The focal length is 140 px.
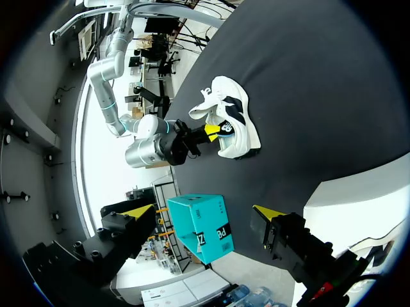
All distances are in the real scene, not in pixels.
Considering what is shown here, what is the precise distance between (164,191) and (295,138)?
3369 millimetres

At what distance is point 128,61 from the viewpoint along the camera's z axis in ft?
11.02

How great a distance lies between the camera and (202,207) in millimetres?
497

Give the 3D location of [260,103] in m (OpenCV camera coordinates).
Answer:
(0.161, -0.150, 0.340)

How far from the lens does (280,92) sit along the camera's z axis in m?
0.28

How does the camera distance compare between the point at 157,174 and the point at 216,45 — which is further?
the point at 157,174

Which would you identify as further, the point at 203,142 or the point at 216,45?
the point at 216,45

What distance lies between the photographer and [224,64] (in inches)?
16.74

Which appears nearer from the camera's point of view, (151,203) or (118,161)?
(151,203)

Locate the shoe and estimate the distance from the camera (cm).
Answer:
[231, 118], 33.7 cm

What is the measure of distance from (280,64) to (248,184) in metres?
0.38

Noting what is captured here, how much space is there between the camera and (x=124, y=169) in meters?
2.82

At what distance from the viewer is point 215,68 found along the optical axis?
1.567ft

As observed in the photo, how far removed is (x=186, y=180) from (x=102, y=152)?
292.2 centimetres

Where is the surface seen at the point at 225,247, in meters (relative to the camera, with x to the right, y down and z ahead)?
(0.095, 0.398, 0.494)

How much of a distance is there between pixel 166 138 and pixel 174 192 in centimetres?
322.5

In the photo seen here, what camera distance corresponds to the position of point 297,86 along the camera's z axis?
231 mm

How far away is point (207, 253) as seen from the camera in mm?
451
